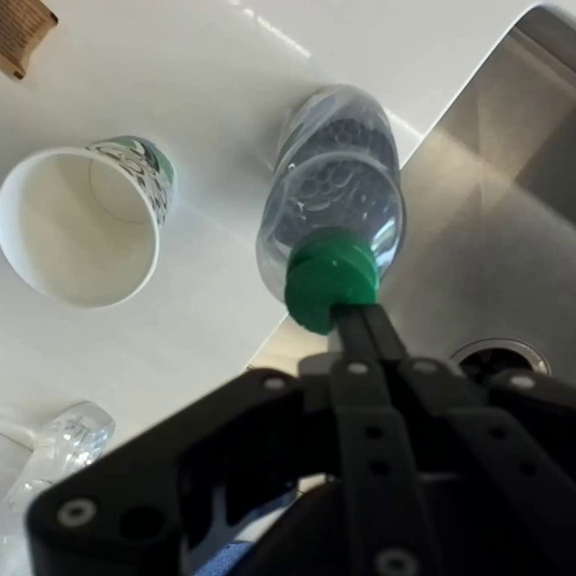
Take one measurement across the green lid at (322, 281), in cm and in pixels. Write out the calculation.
Actual span ≈ 3.3 cm
Endpoints: (286, 305), (371, 250)
Span in pixels = √((371 - 286)² + (305 - 250)²) = 101 px
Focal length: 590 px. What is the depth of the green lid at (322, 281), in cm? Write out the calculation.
Distance from the camera = focal length × actual span / span in pixels = 590 × 3.3 / 101 = 19.3 cm
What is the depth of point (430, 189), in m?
0.563
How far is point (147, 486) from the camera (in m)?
0.091
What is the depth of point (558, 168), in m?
0.543
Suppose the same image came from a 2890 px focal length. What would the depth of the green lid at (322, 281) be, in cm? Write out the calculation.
Distance from the camera = focal length × actual span / span in pixels = 2890 × 3.3 / 101 = 94.4 cm
